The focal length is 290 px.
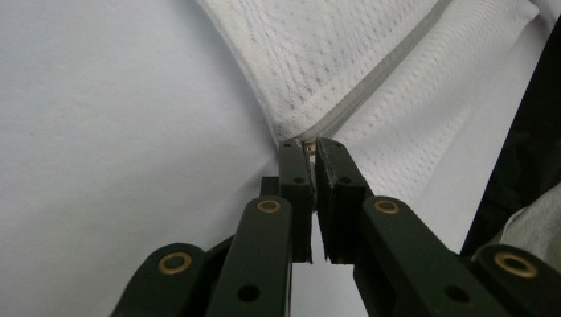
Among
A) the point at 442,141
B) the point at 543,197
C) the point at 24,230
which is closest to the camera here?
the point at 24,230

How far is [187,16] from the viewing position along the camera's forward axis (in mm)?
112

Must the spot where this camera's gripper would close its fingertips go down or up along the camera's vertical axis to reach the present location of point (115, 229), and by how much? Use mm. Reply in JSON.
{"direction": "down", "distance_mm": 20}

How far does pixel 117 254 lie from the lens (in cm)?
8.9

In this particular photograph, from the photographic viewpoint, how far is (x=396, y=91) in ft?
0.527

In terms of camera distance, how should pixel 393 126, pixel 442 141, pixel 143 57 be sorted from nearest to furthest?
pixel 143 57 < pixel 393 126 < pixel 442 141

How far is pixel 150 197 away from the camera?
0.316 ft

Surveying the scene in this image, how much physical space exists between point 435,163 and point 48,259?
0.190m

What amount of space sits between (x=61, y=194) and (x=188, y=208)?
0.123 feet

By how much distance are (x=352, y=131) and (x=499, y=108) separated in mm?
194

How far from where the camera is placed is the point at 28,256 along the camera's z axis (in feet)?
0.259

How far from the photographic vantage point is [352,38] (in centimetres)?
14.7

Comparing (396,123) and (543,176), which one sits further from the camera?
(543,176)

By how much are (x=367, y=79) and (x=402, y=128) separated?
0.036 m

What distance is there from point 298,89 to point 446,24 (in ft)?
0.488

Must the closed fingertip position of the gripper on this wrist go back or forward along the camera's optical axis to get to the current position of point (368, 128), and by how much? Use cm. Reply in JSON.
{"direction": "forward", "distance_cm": 3.1}

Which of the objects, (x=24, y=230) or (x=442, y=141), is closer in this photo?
(x=24, y=230)

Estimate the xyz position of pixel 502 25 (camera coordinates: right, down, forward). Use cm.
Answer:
(17.7, -10.6, 22.8)

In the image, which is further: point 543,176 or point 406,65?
point 543,176

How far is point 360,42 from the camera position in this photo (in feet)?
0.493

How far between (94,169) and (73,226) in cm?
1.8

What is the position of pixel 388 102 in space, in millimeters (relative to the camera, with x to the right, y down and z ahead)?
(58, -31, 155)

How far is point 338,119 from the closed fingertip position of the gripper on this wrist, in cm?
3.4

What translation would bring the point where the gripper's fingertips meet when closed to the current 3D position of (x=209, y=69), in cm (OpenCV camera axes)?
(-3.8, -3.7, 0.2)

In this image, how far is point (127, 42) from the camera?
10.0cm

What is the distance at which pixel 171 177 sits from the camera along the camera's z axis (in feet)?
0.331

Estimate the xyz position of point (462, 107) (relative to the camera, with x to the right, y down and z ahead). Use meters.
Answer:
(0.129, -0.036, 0.202)
